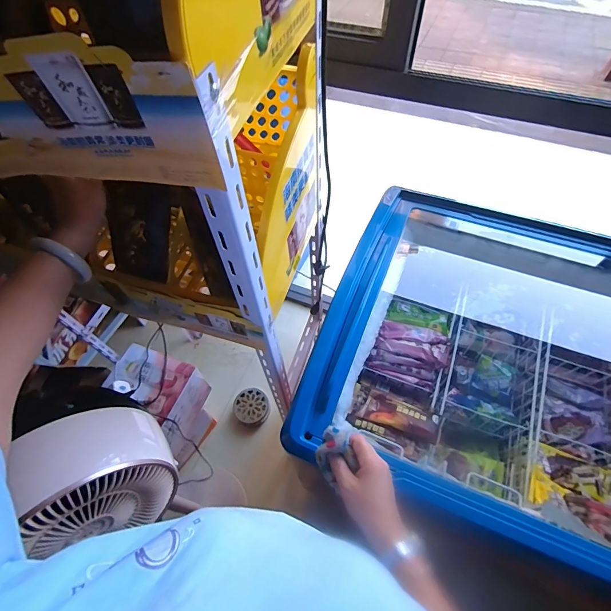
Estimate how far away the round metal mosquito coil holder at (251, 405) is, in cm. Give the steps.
Endpoints: (251, 387), (251, 427)
True span ~ 16.6 cm
Apparent span = 427 - 387 = 40 px
Focal length ~ 350 px
Distance from the camera = focal length * true span / apparent span = 350 * 16.6 / 40 = 145.3 cm
